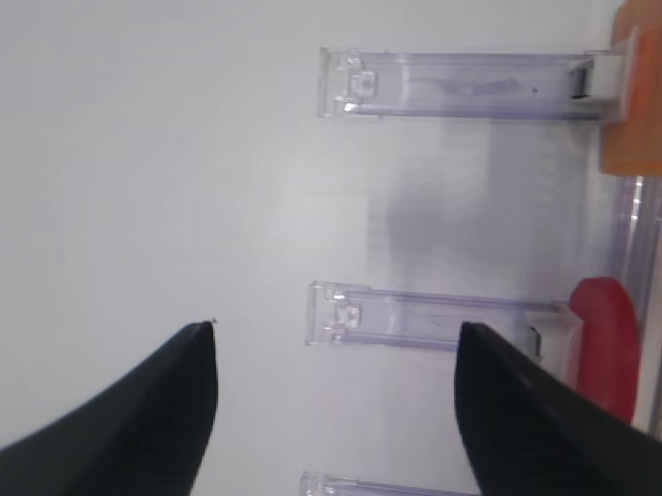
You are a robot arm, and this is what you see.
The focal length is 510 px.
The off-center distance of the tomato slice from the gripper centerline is 12.1 cm right.
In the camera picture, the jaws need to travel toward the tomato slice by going down.
